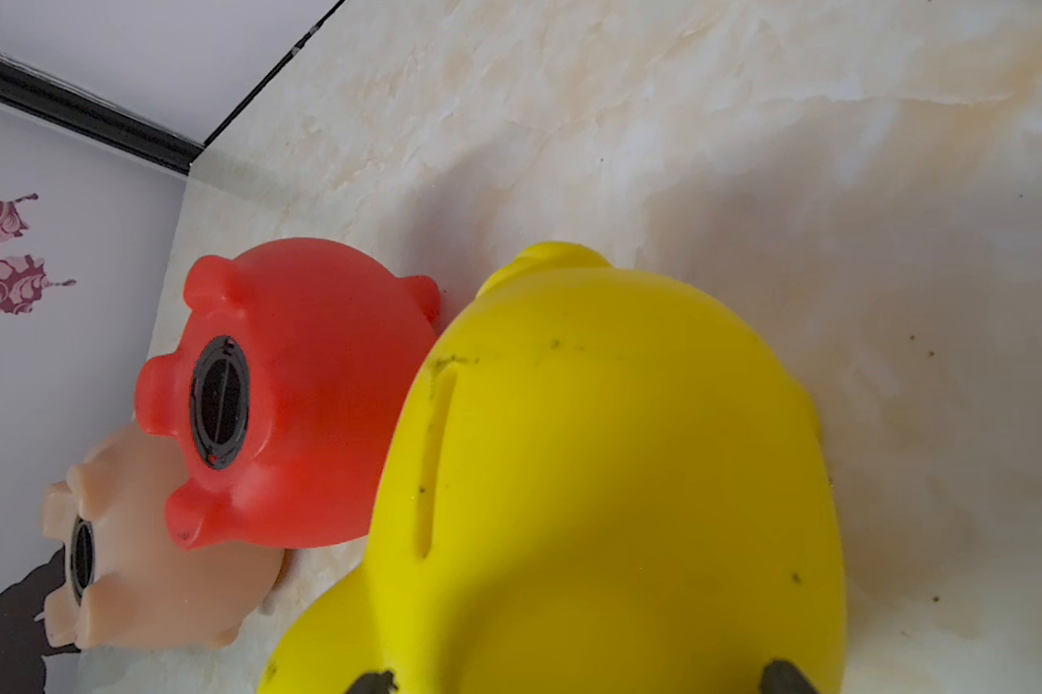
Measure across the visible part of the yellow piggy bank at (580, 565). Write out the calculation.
Physical size ≈ 7.3 cm
Edge pixels: (388, 456), (763, 669)
Size in the image = √((763 - 388)² + (669 - 456)²) = 431 px
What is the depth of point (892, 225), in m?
0.17
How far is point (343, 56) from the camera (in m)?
0.47
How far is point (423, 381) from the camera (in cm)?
12.1
